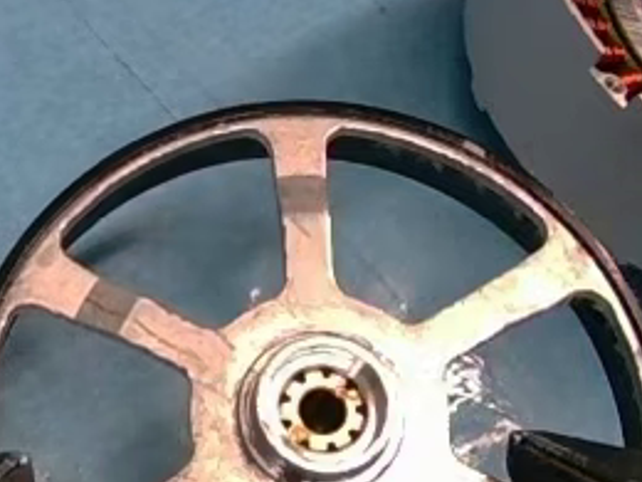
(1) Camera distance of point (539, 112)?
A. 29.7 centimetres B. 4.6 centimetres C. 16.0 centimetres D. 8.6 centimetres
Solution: C.
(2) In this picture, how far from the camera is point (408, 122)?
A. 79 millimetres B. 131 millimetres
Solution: B.
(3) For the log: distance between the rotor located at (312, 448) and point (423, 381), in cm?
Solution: 1.6 centimetres
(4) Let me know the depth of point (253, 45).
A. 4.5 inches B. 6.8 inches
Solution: B.
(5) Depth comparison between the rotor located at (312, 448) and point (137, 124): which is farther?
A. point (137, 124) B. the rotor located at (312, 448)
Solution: A.
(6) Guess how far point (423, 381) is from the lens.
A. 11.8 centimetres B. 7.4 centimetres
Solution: A.
